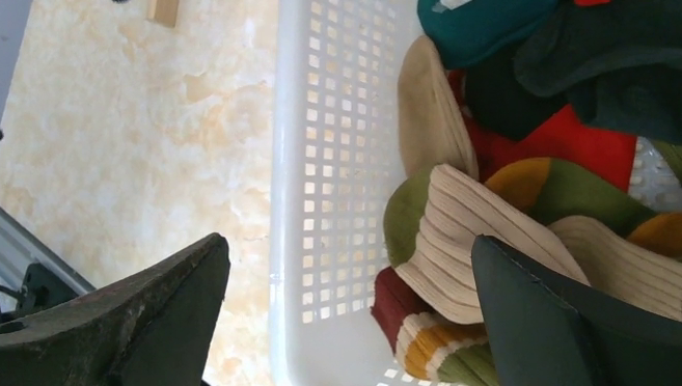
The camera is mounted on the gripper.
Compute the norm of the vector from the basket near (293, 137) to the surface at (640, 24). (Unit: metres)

0.180 m

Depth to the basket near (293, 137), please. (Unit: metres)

0.248 m

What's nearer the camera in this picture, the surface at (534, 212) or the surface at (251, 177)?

The surface at (534, 212)

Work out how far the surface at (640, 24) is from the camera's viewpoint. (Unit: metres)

0.198 m

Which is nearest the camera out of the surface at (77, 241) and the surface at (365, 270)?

The surface at (365, 270)

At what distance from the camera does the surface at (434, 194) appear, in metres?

0.258 m

